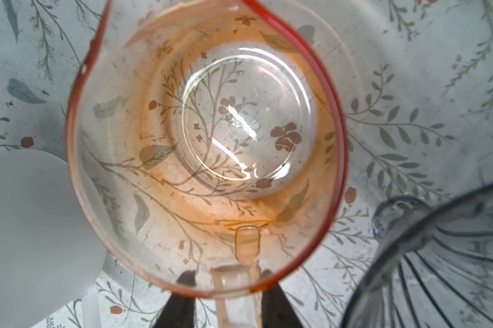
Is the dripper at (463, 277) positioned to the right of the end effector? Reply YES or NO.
YES
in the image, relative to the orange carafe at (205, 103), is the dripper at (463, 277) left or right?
Right
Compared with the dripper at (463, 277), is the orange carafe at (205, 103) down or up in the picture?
Up
